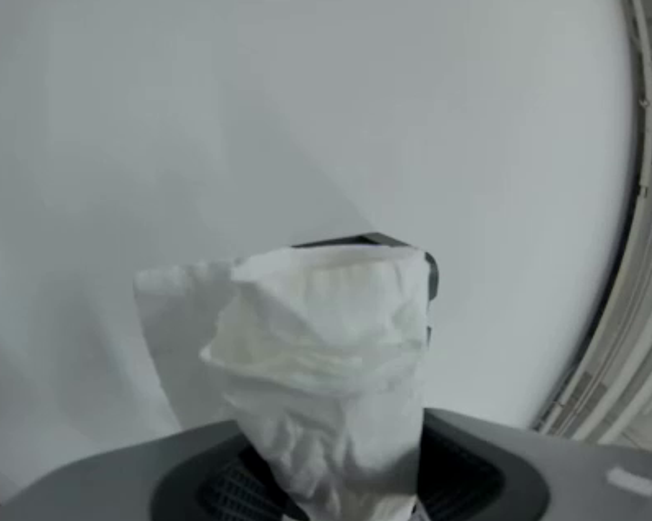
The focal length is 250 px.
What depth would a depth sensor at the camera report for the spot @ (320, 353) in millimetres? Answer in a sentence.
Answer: From the look of it, the spot @ (320, 353) is 56 millimeters from the camera.
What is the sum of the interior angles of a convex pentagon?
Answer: The interior angles of a convex pentagon sum to 540 degrees.
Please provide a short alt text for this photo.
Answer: A gripper holds a wrinkled white item in front of a plain pale surface.
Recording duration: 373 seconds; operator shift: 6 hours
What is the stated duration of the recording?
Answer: The stated duration of the recording is 373 seconds.
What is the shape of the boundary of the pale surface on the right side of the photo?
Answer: The boundary on the right is curved like an arc.
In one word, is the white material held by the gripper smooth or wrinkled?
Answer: Wrinkled
